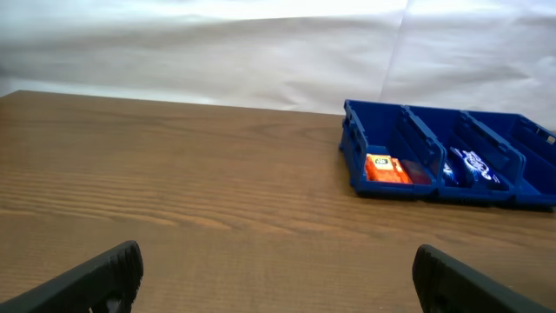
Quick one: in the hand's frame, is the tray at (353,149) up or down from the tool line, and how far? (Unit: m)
down: 0.098 m
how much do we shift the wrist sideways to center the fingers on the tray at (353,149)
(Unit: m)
right: 0.097 m
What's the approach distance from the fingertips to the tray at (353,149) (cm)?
30.3 cm
